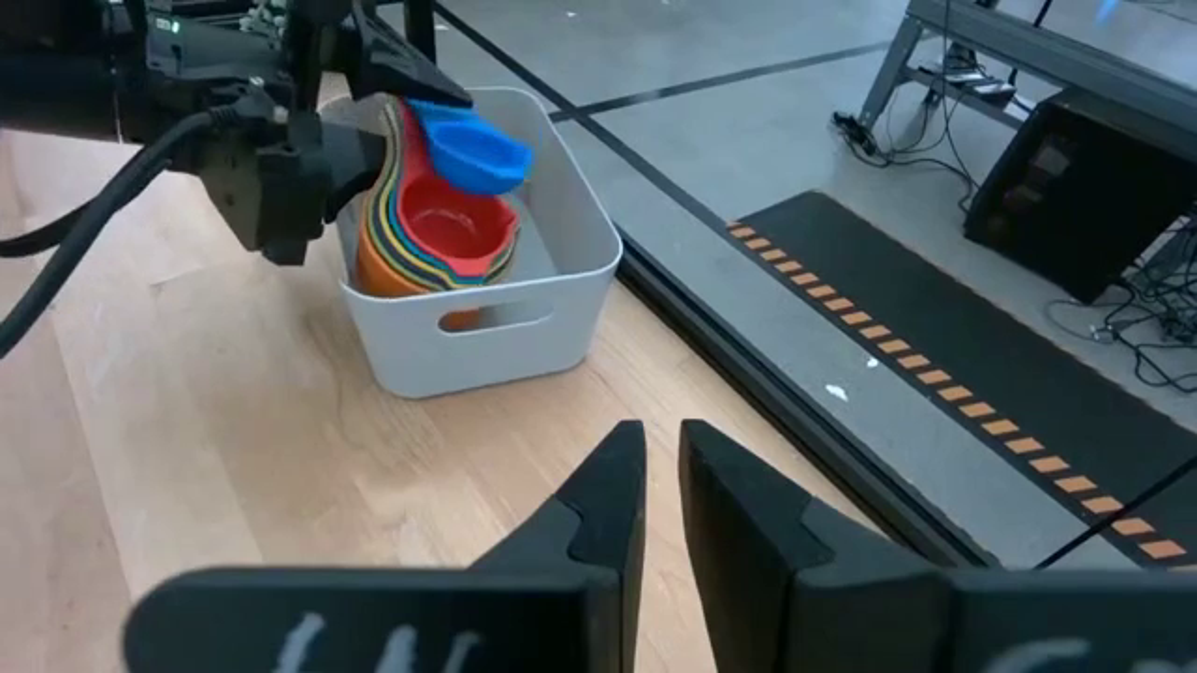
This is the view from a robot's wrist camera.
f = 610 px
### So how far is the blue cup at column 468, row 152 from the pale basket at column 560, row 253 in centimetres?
Approximately 10.2cm

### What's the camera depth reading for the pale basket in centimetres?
Approximately 39.5cm

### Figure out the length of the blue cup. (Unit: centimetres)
Approximately 6.3cm

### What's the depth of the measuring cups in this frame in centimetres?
Approximately 31.7cm

